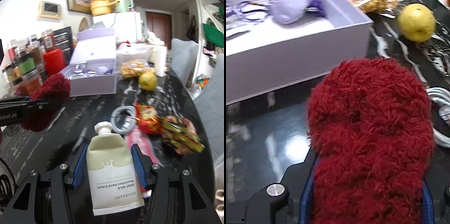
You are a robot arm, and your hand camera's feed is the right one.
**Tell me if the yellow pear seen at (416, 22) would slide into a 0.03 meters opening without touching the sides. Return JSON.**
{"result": false}

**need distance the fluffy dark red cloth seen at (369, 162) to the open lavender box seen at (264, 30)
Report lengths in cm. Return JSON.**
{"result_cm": 28.4}

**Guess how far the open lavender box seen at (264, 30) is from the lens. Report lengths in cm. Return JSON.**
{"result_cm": 30.8}

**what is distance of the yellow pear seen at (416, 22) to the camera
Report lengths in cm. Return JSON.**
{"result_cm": 31.2}

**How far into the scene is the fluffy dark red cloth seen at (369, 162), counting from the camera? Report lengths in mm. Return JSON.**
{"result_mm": 83}

